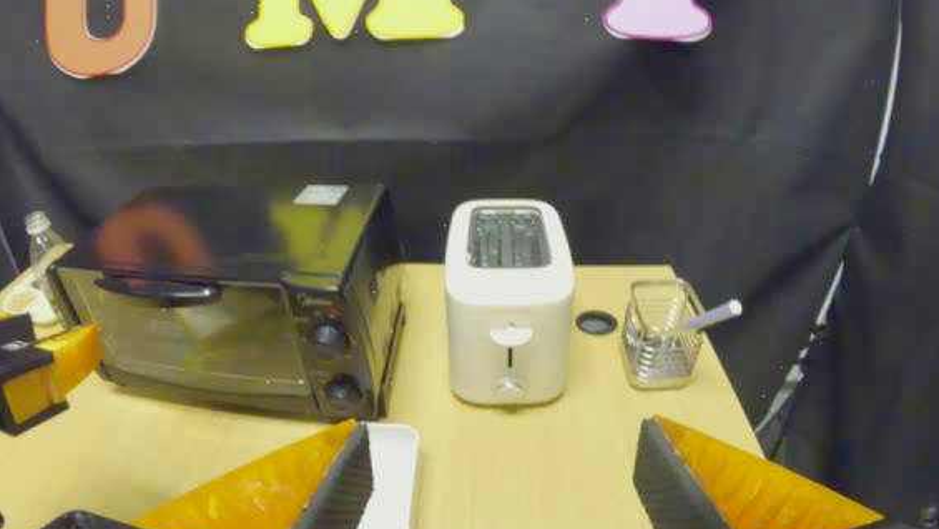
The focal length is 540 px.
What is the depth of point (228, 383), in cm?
46.5
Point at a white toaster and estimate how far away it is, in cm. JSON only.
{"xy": [511, 260], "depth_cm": 50.9}
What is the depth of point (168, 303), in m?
0.401
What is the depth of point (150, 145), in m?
0.824
